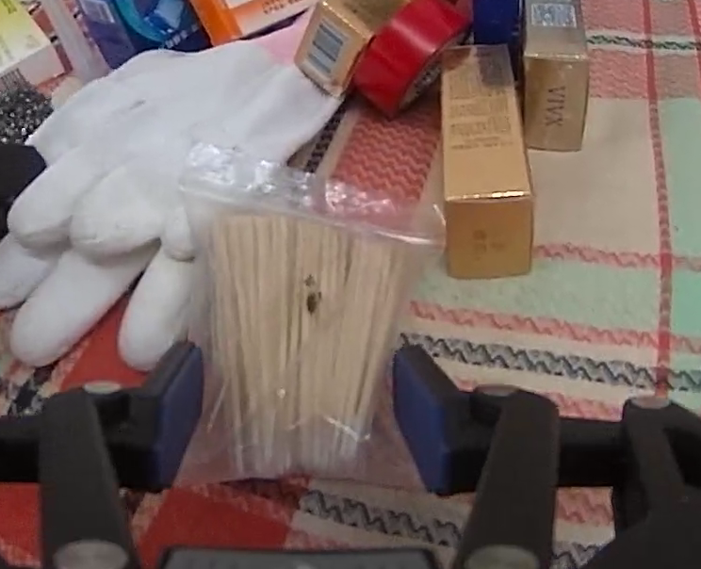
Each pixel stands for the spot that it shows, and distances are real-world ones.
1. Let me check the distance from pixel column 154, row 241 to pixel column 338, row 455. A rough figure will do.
~10 centimeters
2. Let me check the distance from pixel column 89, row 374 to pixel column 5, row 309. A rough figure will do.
~5 centimeters
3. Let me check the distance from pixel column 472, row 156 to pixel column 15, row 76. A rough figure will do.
~26 centimeters
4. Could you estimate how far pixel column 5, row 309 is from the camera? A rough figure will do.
22 centimeters or so.
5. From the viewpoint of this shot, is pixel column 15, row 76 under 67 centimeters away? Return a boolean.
true
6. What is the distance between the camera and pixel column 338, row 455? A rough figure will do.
Somewhere near 14 centimeters.
